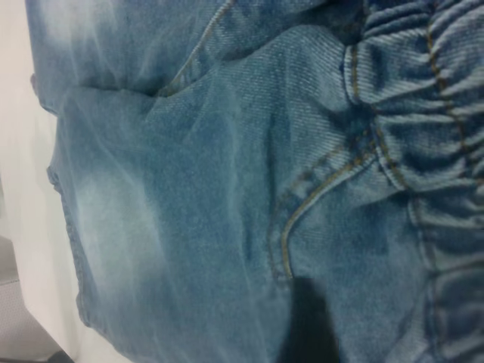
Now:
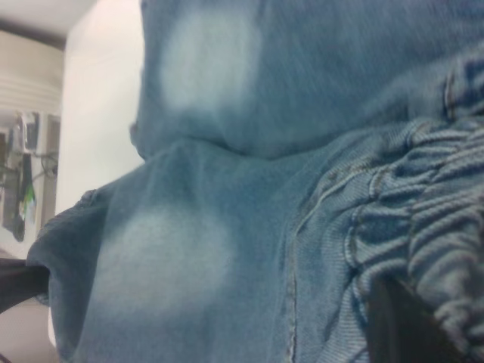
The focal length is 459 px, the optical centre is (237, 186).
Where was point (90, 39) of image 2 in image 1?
out of view
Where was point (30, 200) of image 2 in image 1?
out of view
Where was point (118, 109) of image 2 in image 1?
[24, 57]
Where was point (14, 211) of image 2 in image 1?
out of view
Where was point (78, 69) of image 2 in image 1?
out of view
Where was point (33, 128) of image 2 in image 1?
out of view
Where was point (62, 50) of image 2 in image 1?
out of view
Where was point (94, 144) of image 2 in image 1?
[14, 102]
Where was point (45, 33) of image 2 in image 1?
out of view
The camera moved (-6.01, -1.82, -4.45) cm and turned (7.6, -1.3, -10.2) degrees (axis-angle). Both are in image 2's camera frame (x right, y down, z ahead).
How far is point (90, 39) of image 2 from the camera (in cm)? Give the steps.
In image 1: out of view, so can't triangulate
Depth by eye ≈ 79.6 cm
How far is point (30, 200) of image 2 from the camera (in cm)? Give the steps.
In image 1: out of view, so can't triangulate
Depth by eye ≈ 176.1 cm
